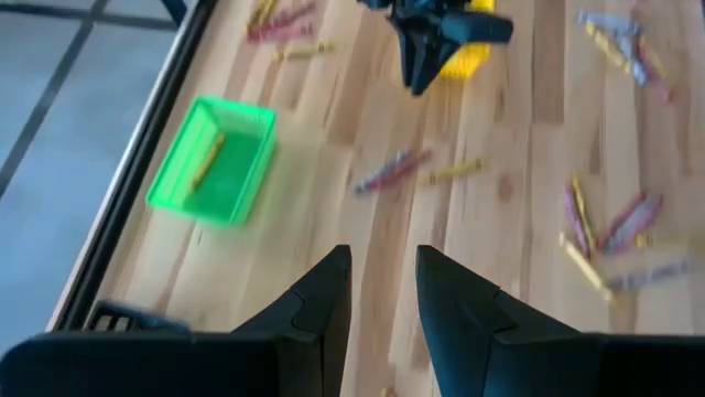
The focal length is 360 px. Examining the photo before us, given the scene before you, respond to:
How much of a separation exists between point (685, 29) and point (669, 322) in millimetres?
409

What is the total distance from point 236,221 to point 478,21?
0.319 meters

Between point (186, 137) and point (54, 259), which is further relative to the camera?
point (54, 259)

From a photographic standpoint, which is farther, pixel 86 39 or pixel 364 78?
pixel 86 39

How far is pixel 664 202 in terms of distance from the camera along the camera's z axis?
41.7 cm

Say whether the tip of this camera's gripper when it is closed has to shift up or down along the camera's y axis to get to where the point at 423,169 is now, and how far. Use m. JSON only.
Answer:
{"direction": "up", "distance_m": 0.060}

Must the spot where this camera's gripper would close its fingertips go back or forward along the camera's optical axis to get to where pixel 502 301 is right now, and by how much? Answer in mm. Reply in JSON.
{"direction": "back", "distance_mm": 40}

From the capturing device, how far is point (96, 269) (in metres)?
0.433

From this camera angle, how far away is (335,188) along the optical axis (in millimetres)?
458

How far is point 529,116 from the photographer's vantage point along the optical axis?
469 millimetres

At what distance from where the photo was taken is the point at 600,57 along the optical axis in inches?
19.28

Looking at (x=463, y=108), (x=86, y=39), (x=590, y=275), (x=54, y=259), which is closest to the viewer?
(x=590, y=275)

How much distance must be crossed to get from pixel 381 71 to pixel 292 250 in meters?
0.283

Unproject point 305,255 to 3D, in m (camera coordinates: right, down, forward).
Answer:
(-0.059, 0.065, 0.431)

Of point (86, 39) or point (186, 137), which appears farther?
point (86, 39)

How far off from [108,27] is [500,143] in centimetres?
209.4

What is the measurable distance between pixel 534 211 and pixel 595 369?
0.432 m

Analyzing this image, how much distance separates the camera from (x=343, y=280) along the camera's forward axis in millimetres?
79

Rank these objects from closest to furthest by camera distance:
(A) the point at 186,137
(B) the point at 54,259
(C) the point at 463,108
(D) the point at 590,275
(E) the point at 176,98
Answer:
(D) the point at 590,275
(A) the point at 186,137
(C) the point at 463,108
(E) the point at 176,98
(B) the point at 54,259

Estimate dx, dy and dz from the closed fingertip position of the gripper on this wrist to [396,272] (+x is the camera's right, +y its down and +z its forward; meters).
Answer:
(0.038, 0.064, 0.307)

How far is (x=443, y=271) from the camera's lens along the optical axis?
8.4cm

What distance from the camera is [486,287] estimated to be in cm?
7.6

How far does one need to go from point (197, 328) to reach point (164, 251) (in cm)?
10.6

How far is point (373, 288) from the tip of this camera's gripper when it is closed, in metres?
0.314

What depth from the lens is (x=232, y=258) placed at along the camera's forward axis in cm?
43.7

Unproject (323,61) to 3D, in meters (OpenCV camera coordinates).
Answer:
(-0.046, -0.207, 0.525)

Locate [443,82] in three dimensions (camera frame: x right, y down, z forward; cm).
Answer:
(12.4, -16.6, 49.7)
